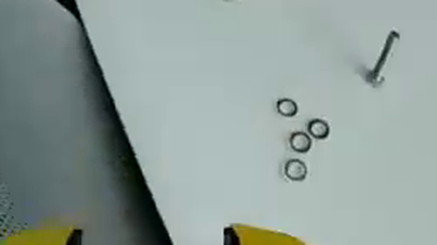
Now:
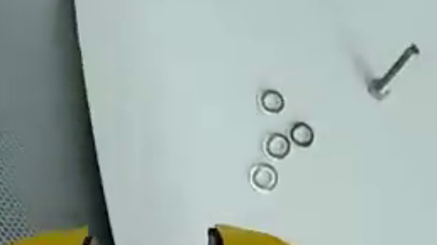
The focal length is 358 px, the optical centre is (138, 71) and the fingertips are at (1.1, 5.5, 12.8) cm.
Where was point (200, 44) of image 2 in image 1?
[214, 74]
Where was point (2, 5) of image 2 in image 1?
[37, 65]
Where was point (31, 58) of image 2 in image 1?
[68, 108]
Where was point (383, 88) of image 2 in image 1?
[378, 76]
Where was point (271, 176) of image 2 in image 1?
[300, 168]
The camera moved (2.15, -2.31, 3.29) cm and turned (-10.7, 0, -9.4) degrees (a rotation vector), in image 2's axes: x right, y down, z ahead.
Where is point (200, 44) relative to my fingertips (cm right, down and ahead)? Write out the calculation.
Match in image 1: (214, 74)
Lens distortion: small
Without the rotation = (214, 74) rotated by (10.7, 0, 9.4) degrees = (219, 19)
Disparity in y = 19 - 44 = -25 px
Pixels from centre = 19 - 71 = -52 px
Depth = (focal length * move down - pixels from centre * move ahead) / disparity = (358 * (-2.31) - (-52) * 3.29) / (-25) = (-826.98 - (-171.08)) / (-25) = -655.9 / (-25) = 26.2 cm
Right of the camera = (x - centre x) * depth / focal length = (200 - 138) * 26.2 / 358 = 4.5 cm
Down from the camera = (y - centre y) * depth / focal length = (44 - 71) * 26.2 / 358 = -2.0 cm
From the fingertips = (right, down, depth) - fingertips = (4.5, -2.0, 26.2) - (1.1, 5.5, 12.8) = (3.4, -7.5, 13.4) cm
If I closed now, would that point be between the fingertips? no
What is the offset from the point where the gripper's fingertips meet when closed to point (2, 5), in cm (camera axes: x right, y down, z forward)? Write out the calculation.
Match in image 1: (37, 65)
Lens distortion: too large to triangulate
Estimated depth ~ 24.0 cm
Right of the camera ~ -9.7 cm
Down from the camera ~ -4.7 cm
From the fingertips = (right, down, depth) - fingertips = (-9.7, -4.7, 24.0) - (1.1, 5.5, 12.8) = (-10.8, -10.2, 11.2) cm
If I closed now, would that point be between the fingertips? no
